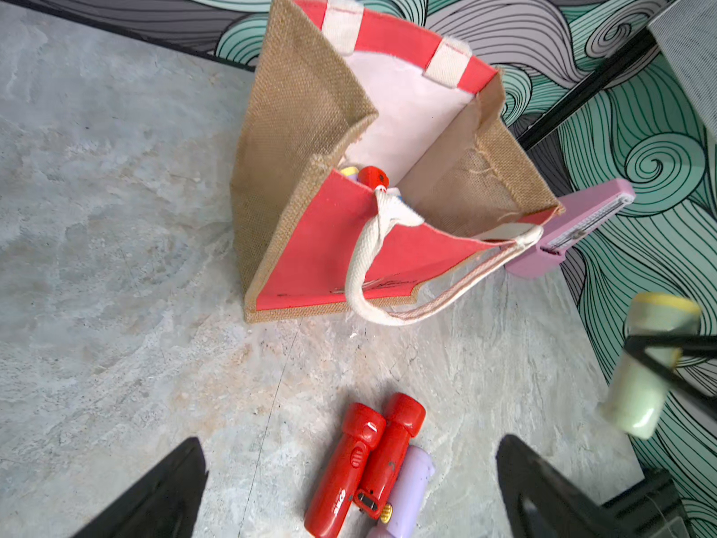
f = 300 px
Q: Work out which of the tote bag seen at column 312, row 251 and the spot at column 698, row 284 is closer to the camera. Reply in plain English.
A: Going with the tote bag seen at column 312, row 251.
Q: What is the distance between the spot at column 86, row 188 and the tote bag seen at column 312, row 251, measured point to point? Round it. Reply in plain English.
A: About 29 cm apart.
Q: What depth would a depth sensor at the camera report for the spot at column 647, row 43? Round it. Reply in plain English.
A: The depth is 61 cm.
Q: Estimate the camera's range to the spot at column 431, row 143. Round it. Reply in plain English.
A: It's roughly 40 cm from the lens.
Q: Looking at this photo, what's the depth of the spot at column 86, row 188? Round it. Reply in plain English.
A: Maybe 33 cm.
